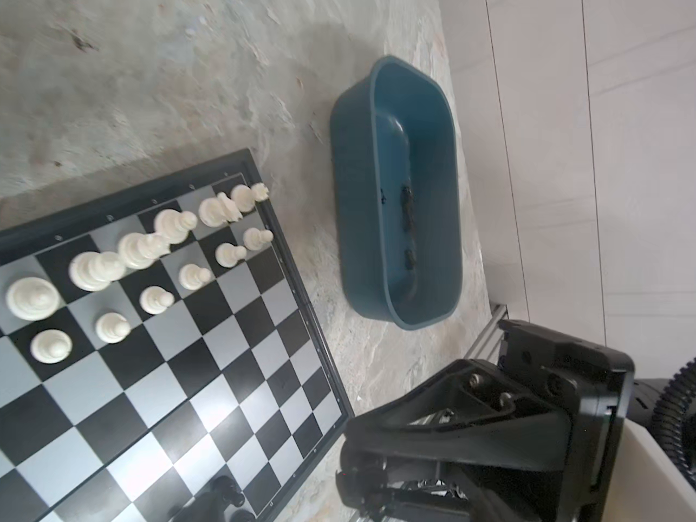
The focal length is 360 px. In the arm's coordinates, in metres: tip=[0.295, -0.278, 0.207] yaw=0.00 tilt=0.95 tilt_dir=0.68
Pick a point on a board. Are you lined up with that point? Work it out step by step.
Board: pixel (24, 468)
Spot straight below the gripper: (117, 410)
Gap right in the picture ≈ -0.040 m
Gap up in the picture ≈ -0.020 m
Picture right, in the arm's axes = (cos(yaw), sin(yaw)) = (cos(0.00), sin(0.00)) = (1.000, 0.000)
Picture up, in the arm's axes = (-sin(yaw), cos(yaw)) = (0.000, 1.000)
Move = gap right * picture right + gap up * picture up = -0.040 * (1.000, 0.000) + (-0.020) * (0.000, 1.000) = (-0.040, -0.020) m
New position = tip + move = (0.295, -0.278) + (-0.040, -0.020) = (0.255, -0.298) m
Distance to move = sqrt((-0.040)^2 + (-0.020)^2) = 0.045 m
Lined up (within 0.02 m)? 0.045 >= 0.02, so no
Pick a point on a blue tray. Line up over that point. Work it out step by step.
Blue tray: pixel (391, 127)
Spot straight below the gripper: (117, 410)
Gap right in the picture ≈ 0.289 m
Gap up in the picture ≈ 0.277 m
Picture right, in the arm's axes = (cos(yaw), sin(yaw)) = (cos(0.00), sin(0.00)) = (1.000, 0.000)
Picture up, in the arm's axes = (-sin(yaw), cos(yaw)) = (0.000, 1.000)
Move = gap right * picture right + gap up * picture up = 0.289 * (1.000, 0.000) + 0.277 * (0.000, 1.000) = (0.289, 0.277) m
New position = tip + move = (0.295, -0.278) + (0.289, 0.277) = (0.584, -0.001) m
Distance to move = sqrt(0.289^2 + 0.277^2) = 0.400 m
Already lined up (within 0.02 m)? 0.400 >= 0.02, so no
